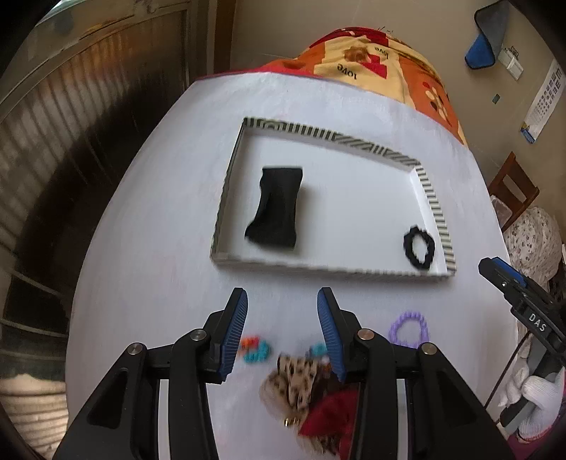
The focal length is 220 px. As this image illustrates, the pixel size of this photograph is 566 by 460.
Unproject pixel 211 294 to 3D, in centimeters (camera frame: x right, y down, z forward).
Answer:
(-7.4, 5.9, 21.0)

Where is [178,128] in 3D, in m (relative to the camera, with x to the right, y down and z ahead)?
(-0.176, -0.182, 0.303)

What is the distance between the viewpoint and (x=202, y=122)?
31.8 cm

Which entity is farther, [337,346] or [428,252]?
[428,252]

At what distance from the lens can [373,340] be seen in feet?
0.234

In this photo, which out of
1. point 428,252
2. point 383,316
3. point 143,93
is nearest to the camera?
point 383,316

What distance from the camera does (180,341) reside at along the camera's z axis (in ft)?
0.229

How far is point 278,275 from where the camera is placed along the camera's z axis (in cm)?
23.2

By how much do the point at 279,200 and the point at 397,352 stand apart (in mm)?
191

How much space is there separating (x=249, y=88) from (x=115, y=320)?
0.431 meters

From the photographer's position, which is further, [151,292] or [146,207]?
[146,207]

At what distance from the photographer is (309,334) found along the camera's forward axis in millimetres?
211

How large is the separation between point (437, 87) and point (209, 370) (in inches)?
33.30

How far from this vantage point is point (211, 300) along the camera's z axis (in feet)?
0.682

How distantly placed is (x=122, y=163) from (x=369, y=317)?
0.522 metres

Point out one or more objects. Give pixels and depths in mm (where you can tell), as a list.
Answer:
- black cloth pouch (278, 207): 230 mm
- purple bead bracelet (409, 327)
- leopard-print scrunchie (294, 384): 153 mm
- black beaded bracelet (418, 248)

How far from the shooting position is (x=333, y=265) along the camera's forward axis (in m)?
0.249

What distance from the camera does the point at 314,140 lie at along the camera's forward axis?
1.076 feet
